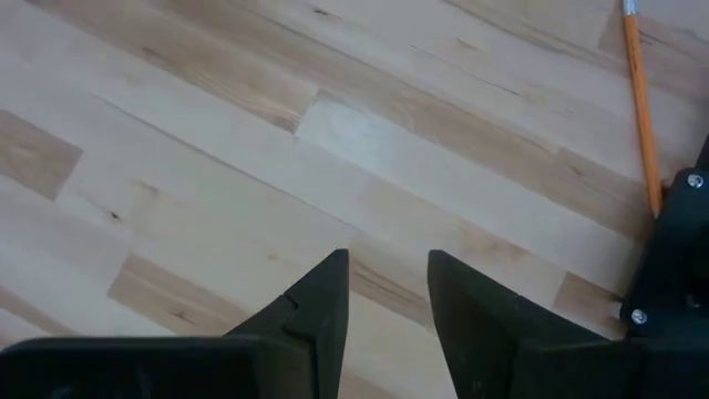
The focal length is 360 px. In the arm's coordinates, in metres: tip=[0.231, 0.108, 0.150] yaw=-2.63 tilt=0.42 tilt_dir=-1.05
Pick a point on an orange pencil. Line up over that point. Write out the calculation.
Orange pencil: at (646, 115)
Going straight down, the gripper lands at: (369, 239)
Offset right in the image ≈ 0.225 m
Offset up in the image ≈ 0.100 m
Image right, in the arm's axes = (cos(yaw), sin(yaw)) = (cos(-2.63), sin(-2.63)) = (-0.872, -0.490)
Image up, in the arm's axes = (-sin(yaw), cos(yaw)) = (0.490, -0.872)
Move = offset right × image right + offset up × image up = 0.225 × (-0.872, -0.490) + 0.100 × (0.490, -0.872) = (-0.147, -0.197) m
Target = tip + move = (0.231, 0.108) + (-0.147, -0.197) = (0.084, -0.089) m
Length of the move = √((-0.147)² + (-0.197)²) = 0.246 m
Already lined up (within 0.02 m)? 0.246 ≥ 0.02, so no
